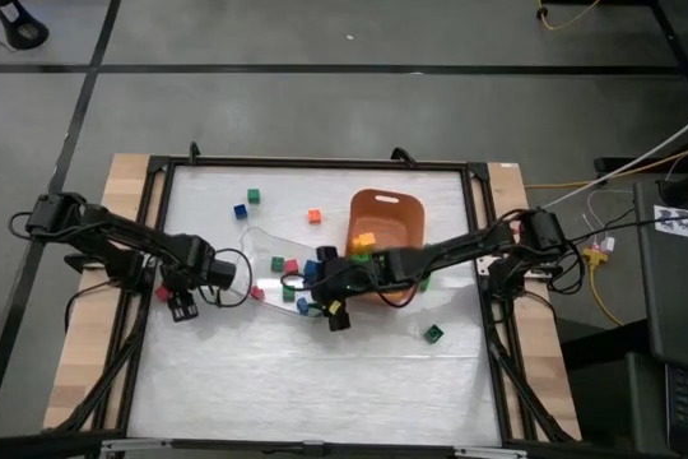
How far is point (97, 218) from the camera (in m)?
0.683
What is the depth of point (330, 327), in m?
0.845
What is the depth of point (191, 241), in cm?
78.1
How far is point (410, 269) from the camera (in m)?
0.740
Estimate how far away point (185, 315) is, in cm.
89.5
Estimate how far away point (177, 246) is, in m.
0.763
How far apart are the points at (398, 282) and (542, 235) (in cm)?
25.3
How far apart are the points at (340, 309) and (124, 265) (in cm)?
48.5
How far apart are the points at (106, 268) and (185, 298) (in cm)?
18.2
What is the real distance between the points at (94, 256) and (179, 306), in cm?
20.1
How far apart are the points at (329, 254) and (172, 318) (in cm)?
37.2
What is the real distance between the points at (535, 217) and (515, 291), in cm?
28.0
